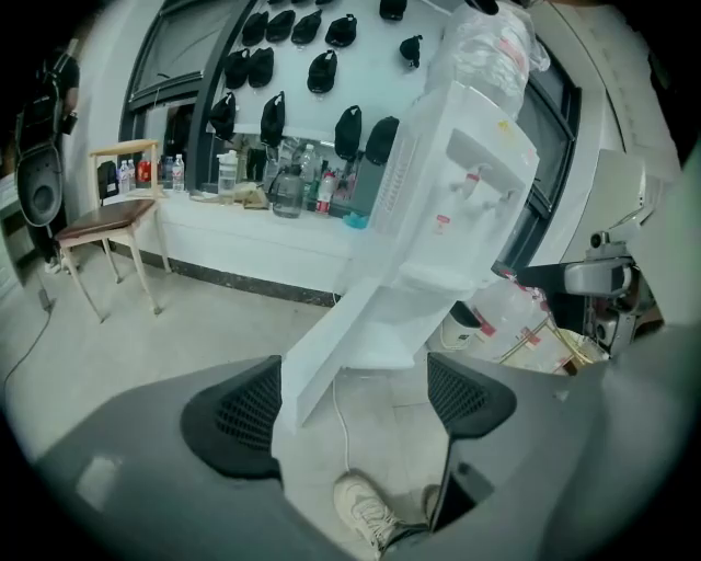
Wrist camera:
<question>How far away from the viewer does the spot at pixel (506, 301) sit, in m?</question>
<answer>0.591 metres</answer>
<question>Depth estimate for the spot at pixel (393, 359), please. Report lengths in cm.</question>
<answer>59.9 centimetres</answer>
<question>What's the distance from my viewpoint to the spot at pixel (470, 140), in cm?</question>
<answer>20.9 centimetres</answer>
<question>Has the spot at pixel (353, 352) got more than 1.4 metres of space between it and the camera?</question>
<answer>no</answer>
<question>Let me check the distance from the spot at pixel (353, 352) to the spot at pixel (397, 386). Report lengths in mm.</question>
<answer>223 millimetres</answer>
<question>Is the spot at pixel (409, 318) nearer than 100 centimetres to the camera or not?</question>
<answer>yes</answer>
